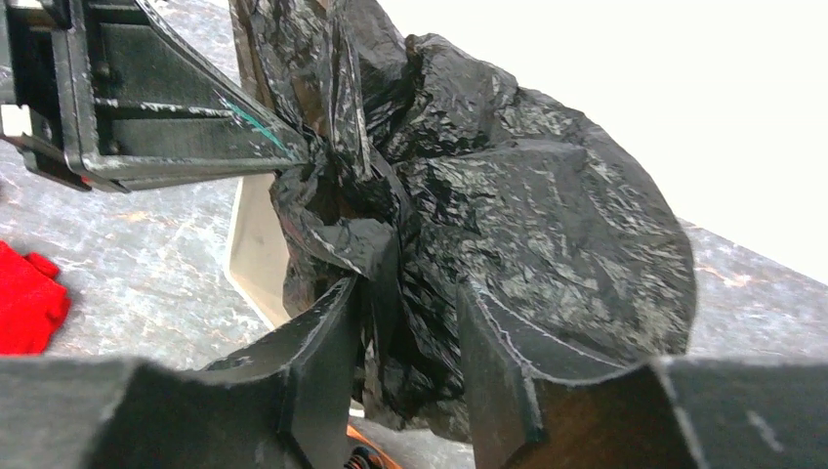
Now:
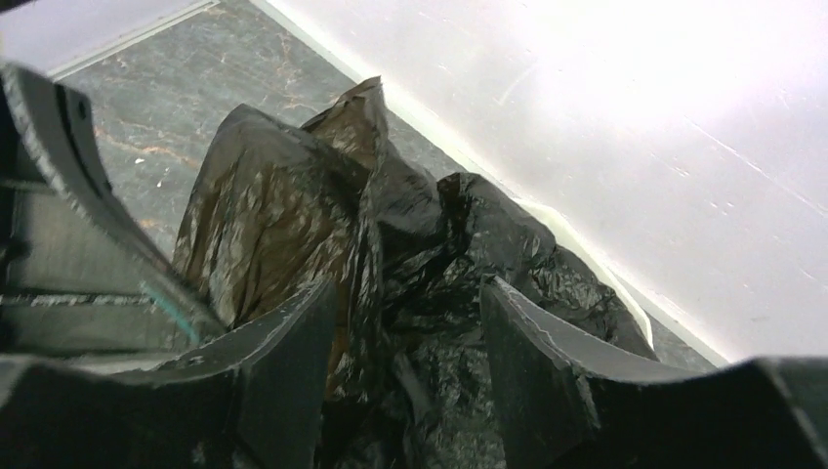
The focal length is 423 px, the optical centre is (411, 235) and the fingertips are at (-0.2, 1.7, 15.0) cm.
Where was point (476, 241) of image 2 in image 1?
[431, 76]
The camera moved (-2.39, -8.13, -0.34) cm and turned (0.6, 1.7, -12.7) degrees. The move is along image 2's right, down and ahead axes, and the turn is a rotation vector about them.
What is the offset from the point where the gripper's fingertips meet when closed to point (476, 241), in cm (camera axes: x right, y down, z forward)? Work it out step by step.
In image 1: (431, 76)
Lens distortion: small
Without the rotation = (431, 76) rotated by (-0.6, -1.7, 12.7) degrees = (452, 88)
Shift in y = 88 − 241 = -153 px
Pixels from centre = 88 − 235 = -147 px
Depth = (focal length × move down − pixels from centre × move ahead) / shift = (423 × (-8.13) − (-147) × (-0.34)) / (-153) = (-3438.99 − 49.98) / (-153) = -3488.97 / (-153) = 22.8 cm
Right of the camera = (x − centre x) × depth / focal length = (476 − 411) × 22.8 / 423 = 3.5 cm
Down from the camera = (y − centre y) × depth / focal length = (241 − 235) × 22.8 / 423 = 0.3 cm
From the fingertips = (right, down, depth) − fingertips = (3.5, 0.3, 22.8) − (-0.2, 1.7, 15.0) = (3.7, -1.4, 7.8) cm
If I closed now, would that point be between the fingertips? no
